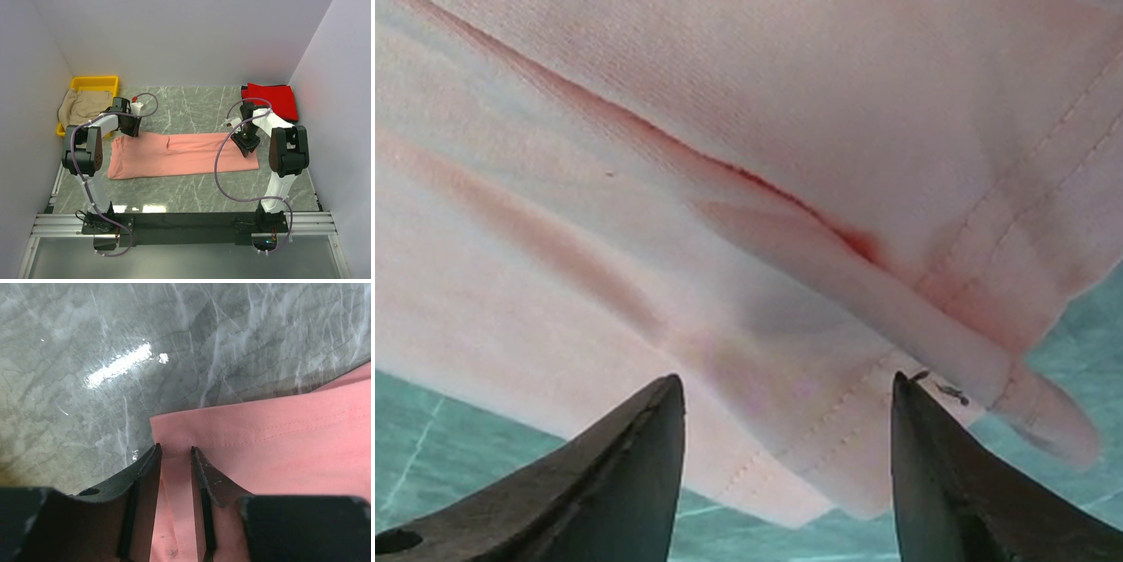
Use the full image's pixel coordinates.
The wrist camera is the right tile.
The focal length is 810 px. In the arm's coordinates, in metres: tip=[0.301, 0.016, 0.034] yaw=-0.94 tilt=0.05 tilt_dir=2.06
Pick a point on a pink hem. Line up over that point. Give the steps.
Pink hem: pixel (1019, 203)
Where the gripper would land: (788, 338)
Gap right in the picture: about 0.038 m
Gap up in the picture: about 0.039 m
Picture right, in the arm's axes = (cos(yaw), sin(yaw)) = (cos(-0.94), sin(-0.94)) = (0.590, -0.808)
Picture up, in the arm's axes = (-sin(yaw), cos(yaw)) = (0.808, 0.590)
Move = gap right * picture right + gap up * picture up = 0.038 * (0.590, -0.808) + 0.039 * (0.808, 0.590) = (0.054, -0.008) m
New position = tip + move = (0.301, 0.016) + (0.054, -0.008) = (0.355, 0.008) m
Length of the move = sqrt(0.054^2 + (-0.008)^2) = 0.055 m
Lined up already (within 0.02 m)? 0.055 >= 0.02, so no
